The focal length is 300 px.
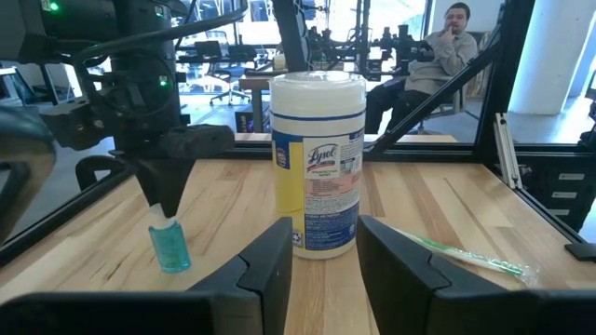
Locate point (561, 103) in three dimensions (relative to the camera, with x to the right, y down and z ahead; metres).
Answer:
(3.067, -0.783, 3.500)

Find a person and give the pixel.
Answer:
[456, 38]

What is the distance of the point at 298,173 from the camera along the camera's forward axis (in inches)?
12.86

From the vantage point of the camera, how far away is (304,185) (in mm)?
331

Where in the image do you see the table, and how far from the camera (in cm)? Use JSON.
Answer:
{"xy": [209, 242], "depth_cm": 41.2}

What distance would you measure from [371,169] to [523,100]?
4013 mm

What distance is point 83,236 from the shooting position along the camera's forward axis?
0.43 m

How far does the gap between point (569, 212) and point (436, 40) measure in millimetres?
1525

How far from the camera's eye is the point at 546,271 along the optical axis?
1.133 feet

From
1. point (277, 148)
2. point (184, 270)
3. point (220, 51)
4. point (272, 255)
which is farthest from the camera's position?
point (220, 51)

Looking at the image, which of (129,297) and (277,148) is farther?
(277,148)

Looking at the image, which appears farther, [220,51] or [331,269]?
[220,51]

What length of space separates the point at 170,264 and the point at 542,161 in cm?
70.6

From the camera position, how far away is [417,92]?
240.4cm

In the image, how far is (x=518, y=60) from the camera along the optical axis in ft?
1.76

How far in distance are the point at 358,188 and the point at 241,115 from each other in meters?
2.37

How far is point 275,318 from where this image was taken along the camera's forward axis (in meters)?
0.07

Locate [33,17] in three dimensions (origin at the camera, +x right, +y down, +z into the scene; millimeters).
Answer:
(-170, -98, 190)

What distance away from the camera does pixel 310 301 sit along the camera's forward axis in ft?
1.04
